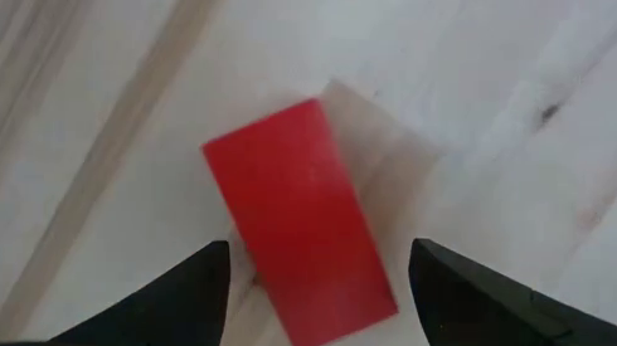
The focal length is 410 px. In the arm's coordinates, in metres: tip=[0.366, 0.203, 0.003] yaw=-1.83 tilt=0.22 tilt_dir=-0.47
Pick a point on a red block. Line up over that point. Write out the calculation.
Red block: pixel (300, 223)
Going straight down, the gripper lands at: (322, 258)
Gap right in the image ≈ -0.007 m
Gap up in the image ≈ 0.012 m
Image right, in the arm's axes = (cos(yaw), sin(yaw)) = (cos(-1.83), sin(-1.83)) = (-0.256, -0.967)
Image up, in the arm's axes = (-sin(yaw), cos(yaw)) = (0.967, -0.256)
Move = gap right · image right + gap up · image up = -0.007 · (-0.256, -0.967) + 0.012 · (0.967, -0.256) = (0.013, 0.004) m
Target = tip + move = (0.366, 0.203) + (0.013, 0.004) = (0.379, 0.207) m
Length of the move = √(0.013² + 0.004²) = 0.014 m
Lined up before moving (within 0.02 m)? 0.014 < 0.02, so yes
